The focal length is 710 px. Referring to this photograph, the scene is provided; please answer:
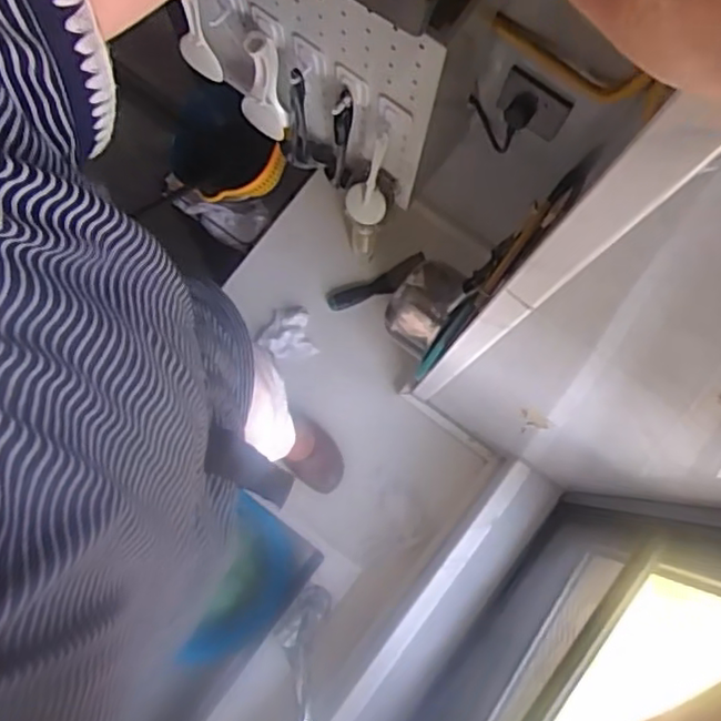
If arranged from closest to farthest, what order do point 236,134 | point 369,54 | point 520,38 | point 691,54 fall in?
point 691,54 → point 369,54 → point 520,38 → point 236,134

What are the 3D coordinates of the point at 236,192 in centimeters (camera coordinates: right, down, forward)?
(-23.2, -31.5, 130.9)

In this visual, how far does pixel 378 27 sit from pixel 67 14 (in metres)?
0.508

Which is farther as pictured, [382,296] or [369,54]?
[382,296]

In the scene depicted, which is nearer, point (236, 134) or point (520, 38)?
point (520, 38)

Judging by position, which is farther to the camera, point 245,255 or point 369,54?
point 245,255

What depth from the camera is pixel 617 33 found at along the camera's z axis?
15.7 centimetres

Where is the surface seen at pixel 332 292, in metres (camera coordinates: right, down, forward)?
(-0.055, -0.131, 1.355)

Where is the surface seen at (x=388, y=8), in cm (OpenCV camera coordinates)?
(2.5, -30.8, 61.1)

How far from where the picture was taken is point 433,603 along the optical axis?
3.817 ft

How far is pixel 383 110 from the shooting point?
78.2 centimetres

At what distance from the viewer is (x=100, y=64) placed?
241 millimetres

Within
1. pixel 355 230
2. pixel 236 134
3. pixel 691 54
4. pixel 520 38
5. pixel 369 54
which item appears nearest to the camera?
pixel 691 54

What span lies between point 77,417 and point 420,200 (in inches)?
41.88

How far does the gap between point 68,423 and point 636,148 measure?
0.839ft

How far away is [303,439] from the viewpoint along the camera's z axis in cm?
126.3

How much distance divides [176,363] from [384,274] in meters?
1.057

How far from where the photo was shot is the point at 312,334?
135.1cm

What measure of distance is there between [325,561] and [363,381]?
0.340m

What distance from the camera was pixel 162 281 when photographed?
0.993ft

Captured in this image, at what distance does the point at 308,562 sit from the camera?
1349mm

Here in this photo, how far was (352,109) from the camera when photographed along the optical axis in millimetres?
815

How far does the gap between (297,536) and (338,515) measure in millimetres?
104
